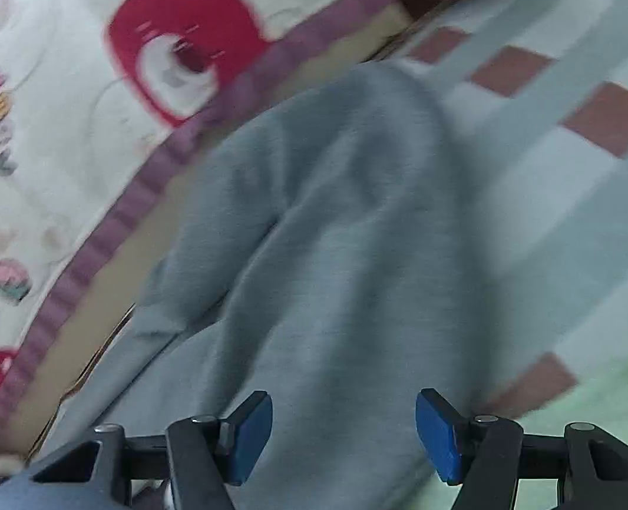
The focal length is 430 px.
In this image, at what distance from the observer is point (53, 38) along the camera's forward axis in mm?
408

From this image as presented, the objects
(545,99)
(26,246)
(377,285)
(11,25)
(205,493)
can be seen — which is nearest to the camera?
(205,493)

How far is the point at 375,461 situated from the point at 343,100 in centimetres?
30.0

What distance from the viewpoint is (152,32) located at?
435 mm

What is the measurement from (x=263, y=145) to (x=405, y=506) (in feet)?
1.005

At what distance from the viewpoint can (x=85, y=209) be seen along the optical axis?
0.530m

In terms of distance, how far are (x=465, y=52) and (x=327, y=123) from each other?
19.0cm

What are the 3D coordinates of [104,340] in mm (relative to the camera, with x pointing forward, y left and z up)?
(639, 336, -127)

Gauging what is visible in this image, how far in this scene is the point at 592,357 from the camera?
0.639ft

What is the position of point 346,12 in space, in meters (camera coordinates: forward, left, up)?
(0.506, -0.037, 0.314)

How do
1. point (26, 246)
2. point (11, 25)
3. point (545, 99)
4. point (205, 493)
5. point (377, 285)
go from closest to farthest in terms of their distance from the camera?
1. point (205, 493)
2. point (377, 285)
3. point (545, 99)
4. point (11, 25)
5. point (26, 246)

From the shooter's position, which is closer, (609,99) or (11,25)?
(609,99)

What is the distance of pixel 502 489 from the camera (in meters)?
0.061

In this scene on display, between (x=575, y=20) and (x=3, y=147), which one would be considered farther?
(x=3, y=147)

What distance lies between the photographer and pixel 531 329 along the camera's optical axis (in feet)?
0.748

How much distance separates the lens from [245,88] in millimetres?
505

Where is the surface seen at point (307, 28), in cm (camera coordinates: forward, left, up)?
(50.4, 1.1, 28.6)

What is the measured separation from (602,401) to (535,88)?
272mm

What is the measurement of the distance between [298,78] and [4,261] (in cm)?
47.7

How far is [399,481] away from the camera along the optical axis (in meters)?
0.208

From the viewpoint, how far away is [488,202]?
29.8 centimetres

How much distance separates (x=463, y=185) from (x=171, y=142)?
36.7 cm

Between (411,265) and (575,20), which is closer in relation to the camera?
(411,265)
